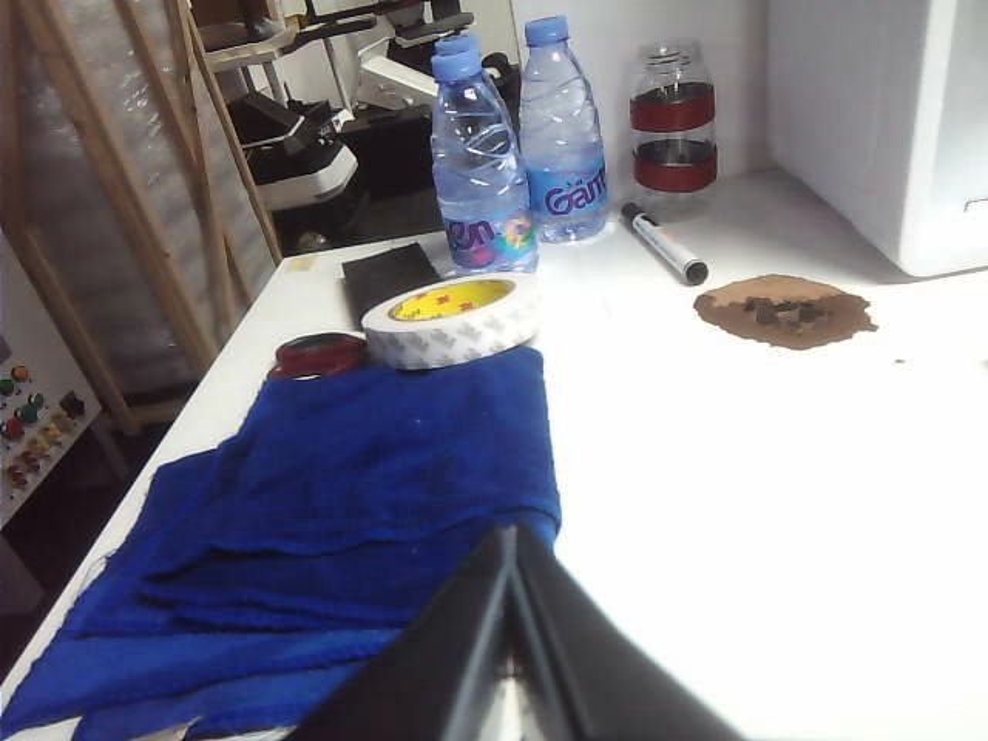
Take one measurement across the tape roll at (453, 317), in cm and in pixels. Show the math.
Physical span: about 11.1 cm
Edges: (368, 343), (537, 301)
Span in pixels = sqrt((537 - 368)^2 + (343 - 301)^2) = 174 px
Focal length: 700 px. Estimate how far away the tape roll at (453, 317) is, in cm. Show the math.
Distance from the camera = focal length * physical span / span in pixels = 700 * 11.1 / 174 = 44.7 cm
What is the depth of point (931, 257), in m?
0.420
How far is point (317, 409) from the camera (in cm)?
41.6
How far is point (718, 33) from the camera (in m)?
0.586
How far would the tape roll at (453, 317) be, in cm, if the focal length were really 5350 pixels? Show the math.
Distance from the camera = focal length * physical span / span in pixels = 5350 * 11.1 / 174 = 341.3 cm
